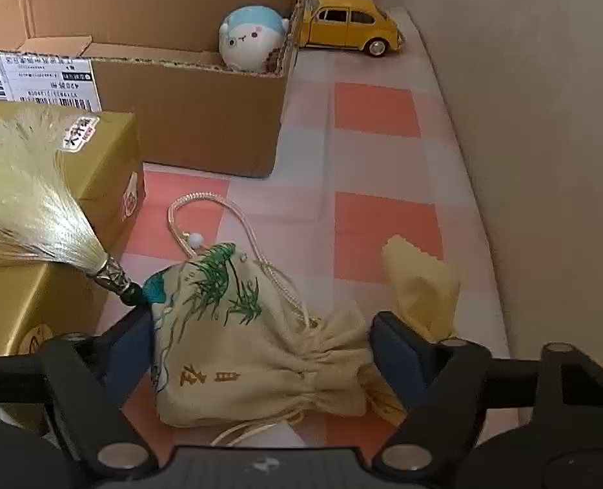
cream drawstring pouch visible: Yes
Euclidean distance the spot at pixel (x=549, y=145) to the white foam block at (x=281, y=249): Not in the image
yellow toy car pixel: (x=351, y=22)
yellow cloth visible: Yes
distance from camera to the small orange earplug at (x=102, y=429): No small orange earplug in view
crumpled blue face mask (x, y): Not found
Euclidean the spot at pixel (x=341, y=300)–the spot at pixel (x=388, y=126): 13.7 cm
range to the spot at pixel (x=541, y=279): 19.2 cm
